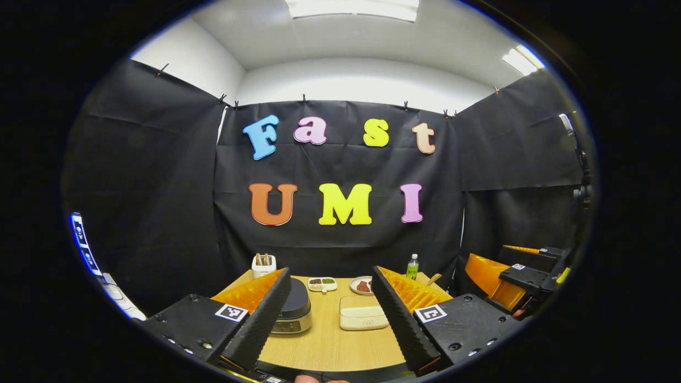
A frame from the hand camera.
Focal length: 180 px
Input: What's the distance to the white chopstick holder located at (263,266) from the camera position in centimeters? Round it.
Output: 68 centimeters
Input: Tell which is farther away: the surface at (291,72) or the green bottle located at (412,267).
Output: the surface at (291,72)
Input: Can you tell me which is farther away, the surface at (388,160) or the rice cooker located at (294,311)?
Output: the surface at (388,160)
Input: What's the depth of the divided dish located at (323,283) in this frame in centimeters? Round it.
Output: 80 centimeters
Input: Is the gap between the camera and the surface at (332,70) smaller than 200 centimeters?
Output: yes
